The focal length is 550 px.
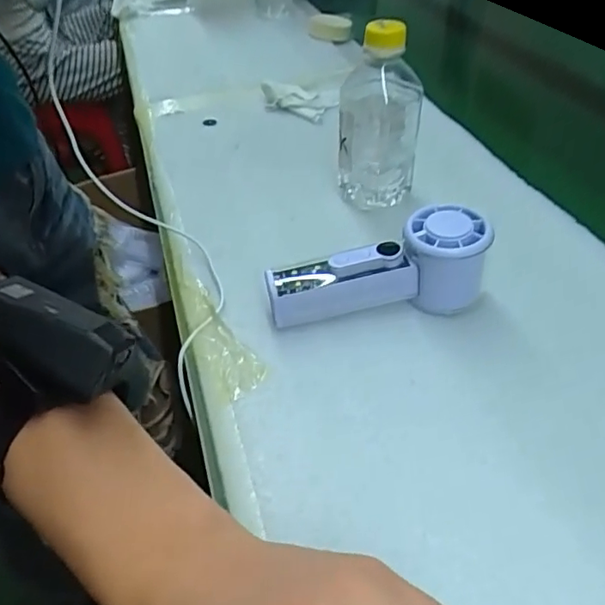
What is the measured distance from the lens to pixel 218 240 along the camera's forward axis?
866 millimetres

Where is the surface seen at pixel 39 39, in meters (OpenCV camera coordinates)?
(-0.707, -0.707, 1.493)

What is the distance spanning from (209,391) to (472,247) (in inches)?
7.43

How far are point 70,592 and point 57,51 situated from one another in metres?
1.400

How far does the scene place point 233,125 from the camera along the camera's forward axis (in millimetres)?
644

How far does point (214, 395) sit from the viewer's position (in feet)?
1.133

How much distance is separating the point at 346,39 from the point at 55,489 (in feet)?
2.590

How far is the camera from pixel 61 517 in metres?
0.225

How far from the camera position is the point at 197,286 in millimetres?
415

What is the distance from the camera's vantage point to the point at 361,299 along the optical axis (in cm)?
37.8

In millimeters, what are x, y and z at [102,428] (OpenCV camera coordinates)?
(-92, 58, 256)

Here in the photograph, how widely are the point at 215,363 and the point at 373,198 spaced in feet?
0.685

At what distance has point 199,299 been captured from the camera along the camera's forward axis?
403mm

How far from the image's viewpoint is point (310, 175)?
0.753 m

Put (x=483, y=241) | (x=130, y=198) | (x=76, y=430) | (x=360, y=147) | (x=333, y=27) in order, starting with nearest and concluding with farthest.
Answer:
(x=76, y=430) → (x=483, y=241) → (x=360, y=147) → (x=333, y=27) → (x=130, y=198)

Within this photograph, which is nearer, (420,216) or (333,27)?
(420,216)

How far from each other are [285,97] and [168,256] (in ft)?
0.915

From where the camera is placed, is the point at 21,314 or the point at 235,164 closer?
the point at 21,314

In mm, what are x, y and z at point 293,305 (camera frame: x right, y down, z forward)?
(-6, 2, 373)

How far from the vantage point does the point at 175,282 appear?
1.404ft

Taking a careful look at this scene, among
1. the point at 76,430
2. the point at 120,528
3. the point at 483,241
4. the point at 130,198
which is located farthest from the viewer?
the point at 130,198

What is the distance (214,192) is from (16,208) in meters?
0.335
